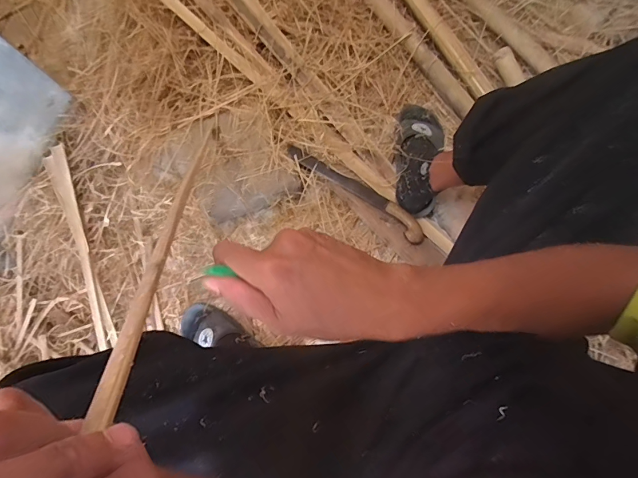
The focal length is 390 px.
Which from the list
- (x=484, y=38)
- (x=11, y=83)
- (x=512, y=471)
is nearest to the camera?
(x=512, y=471)

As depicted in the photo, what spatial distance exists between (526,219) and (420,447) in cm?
26.2

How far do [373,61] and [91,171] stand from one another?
25.84 inches

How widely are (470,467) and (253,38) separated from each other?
2.906 feet

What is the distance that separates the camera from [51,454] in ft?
0.378

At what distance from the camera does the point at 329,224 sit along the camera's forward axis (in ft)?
2.616

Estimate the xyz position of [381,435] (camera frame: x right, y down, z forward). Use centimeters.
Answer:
(6.1, 18.9, 36.9)

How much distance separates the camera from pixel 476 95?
832 mm

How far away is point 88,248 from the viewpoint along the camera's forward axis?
0.800 m

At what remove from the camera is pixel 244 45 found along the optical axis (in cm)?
85.1

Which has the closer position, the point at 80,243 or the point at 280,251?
the point at 280,251

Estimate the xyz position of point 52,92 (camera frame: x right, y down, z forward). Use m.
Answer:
(-0.545, -0.301, 0.809)

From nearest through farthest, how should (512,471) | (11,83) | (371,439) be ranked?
(512,471), (371,439), (11,83)

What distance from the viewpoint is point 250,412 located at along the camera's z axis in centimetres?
33.4

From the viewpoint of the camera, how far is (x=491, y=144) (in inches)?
20.77

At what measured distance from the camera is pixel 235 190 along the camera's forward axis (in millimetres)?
778

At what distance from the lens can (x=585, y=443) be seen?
0.811ft

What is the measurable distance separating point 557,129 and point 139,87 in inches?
31.84

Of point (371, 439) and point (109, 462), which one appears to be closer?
point (109, 462)

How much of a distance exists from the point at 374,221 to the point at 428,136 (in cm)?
20.7

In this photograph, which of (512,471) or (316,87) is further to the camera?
(316,87)

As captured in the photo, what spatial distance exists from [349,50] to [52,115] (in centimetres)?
65.1

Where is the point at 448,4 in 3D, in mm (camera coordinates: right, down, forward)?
(303, -544, 884)
